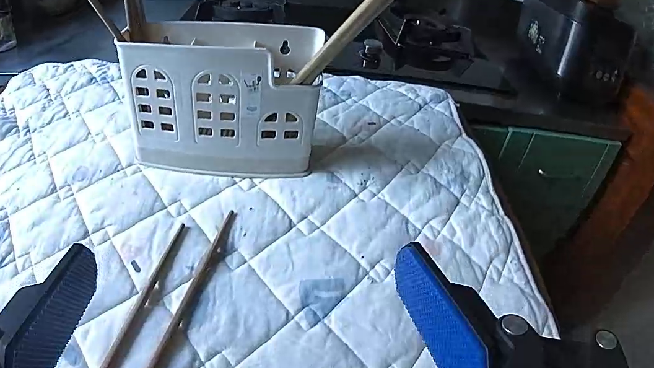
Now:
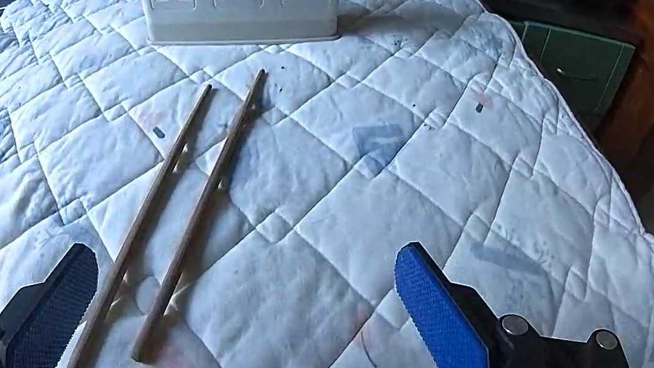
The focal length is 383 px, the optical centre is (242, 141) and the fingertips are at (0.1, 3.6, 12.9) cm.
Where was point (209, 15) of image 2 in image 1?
[190, 148]
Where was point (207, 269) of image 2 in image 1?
out of view
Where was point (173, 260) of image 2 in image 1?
out of view
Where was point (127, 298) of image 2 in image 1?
out of view
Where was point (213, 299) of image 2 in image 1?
out of view
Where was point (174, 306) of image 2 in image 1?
out of view
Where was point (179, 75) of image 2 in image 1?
[158, 205]
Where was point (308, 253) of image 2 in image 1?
out of view
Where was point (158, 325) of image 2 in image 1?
out of view
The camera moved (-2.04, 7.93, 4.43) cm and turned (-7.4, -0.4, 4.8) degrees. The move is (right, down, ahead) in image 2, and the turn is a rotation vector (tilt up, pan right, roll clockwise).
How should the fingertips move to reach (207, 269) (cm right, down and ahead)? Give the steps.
Match in image 1: out of view, so can't triangulate
Depth ≈ 19.0 cm
Right of the camera ≈ -1.8 cm
Down from the camera ≈ 6.6 cm
From the fingertips = (right, down, depth) - fingertips = (-1.8, 6.6, 19.0) - (0.1, 3.6, 12.9) = (-1.9, 3.0, 6.1) cm
If I closed now, would that point be between the fingertips? no
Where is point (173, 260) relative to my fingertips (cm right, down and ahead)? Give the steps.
Match in image 1: out of view, so can't triangulate
Depth ≈ 19.0 cm
Right of the camera ≈ -3.6 cm
Down from the camera ≈ 6.2 cm
From the fingertips = (right, down, depth) - fingertips = (-3.6, 6.2, 19.0) - (0.1, 3.6, 12.9) = (-3.7, 2.6, 6.1) cm
If I closed now, would that point be between the fingertips? no
